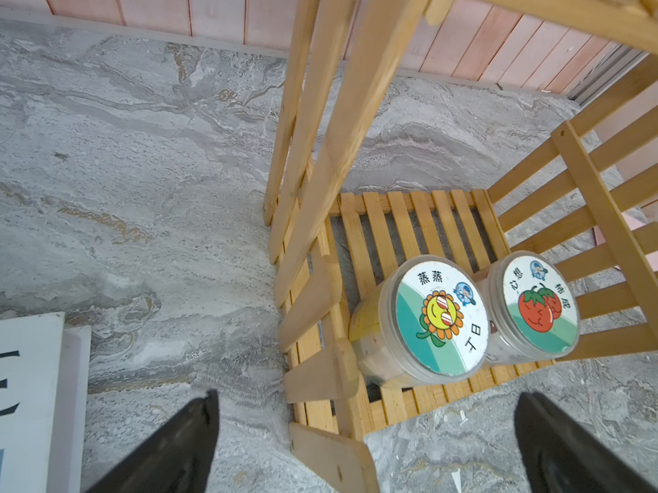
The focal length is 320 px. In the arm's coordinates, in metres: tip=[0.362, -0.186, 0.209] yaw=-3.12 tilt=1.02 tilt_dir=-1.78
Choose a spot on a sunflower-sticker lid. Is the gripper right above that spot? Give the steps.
Sunflower-sticker lid: at (442, 317)
Where the gripper would land: (283, 412)
Gap right in the image ≈ 0.087 m
Gap up in the image ≈ 0.053 m
Image right, in the arm's axes = (cos(yaw), sin(yaw)) = (cos(-3.12), sin(-3.12)) = (-1.000, -0.022)
Image up, in the arm's axes = (-sin(yaw), cos(yaw)) = (0.022, -1.000)
Move = gap right · image right + gap up · image up = 0.087 · (-1.000, -0.022) + 0.053 · (0.022, -1.000) = (-0.086, -0.055) m
New position = tip + move = (0.362, -0.186) + (-0.086, -0.055) = (0.276, -0.241) m
Length of the move = √((-0.086)² + (-0.055)²) = 0.102 m
Lined up (within 0.02 m)? 0.102 ≥ 0.02, so no
